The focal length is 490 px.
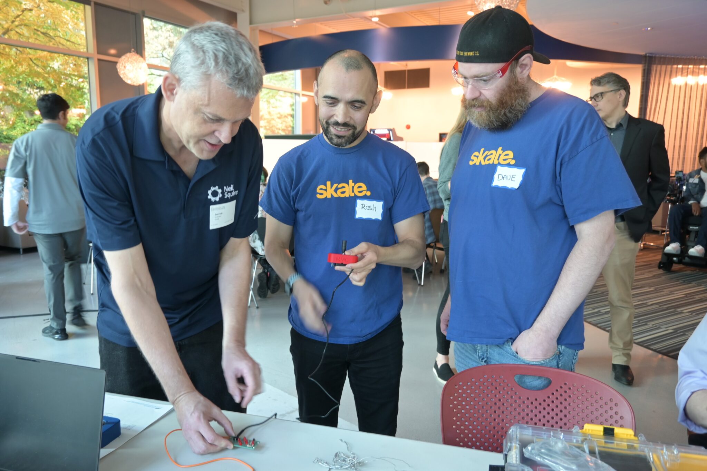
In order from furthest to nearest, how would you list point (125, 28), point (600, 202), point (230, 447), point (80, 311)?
point (125, 28) > point (80, 311) > point (600, 202) > point (230, 447)

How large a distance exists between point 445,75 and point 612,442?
1387cm

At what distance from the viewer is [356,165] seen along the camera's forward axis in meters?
1.67

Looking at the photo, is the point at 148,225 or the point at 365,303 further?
the point at 365,303

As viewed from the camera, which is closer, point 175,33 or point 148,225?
point 148,225

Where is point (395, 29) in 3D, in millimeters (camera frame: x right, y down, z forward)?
(720, -3538, 8422)

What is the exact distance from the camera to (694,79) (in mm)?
9055

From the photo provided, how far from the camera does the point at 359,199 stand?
1653 millimetres

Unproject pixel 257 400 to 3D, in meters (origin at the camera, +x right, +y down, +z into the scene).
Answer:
(-0.57, 0.97, 2.88)

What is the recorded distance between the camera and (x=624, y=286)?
10.2 feet

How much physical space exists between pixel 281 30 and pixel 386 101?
402 cm

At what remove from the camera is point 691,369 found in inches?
52.6

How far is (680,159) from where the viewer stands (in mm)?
9617

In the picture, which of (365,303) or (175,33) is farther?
(175,33)

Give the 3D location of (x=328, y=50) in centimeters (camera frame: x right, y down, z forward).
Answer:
(-46, -336, 893)

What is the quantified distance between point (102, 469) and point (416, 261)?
1.09 m

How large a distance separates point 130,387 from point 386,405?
2.77ft

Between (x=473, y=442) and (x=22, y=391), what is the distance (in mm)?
1063

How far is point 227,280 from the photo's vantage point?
147 centimetres

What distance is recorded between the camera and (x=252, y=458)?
1.04 meters

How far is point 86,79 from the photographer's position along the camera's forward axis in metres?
7.98

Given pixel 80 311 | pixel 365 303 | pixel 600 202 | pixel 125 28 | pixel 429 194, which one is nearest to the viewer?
pixel 600 202

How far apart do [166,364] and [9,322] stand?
3.73 meters
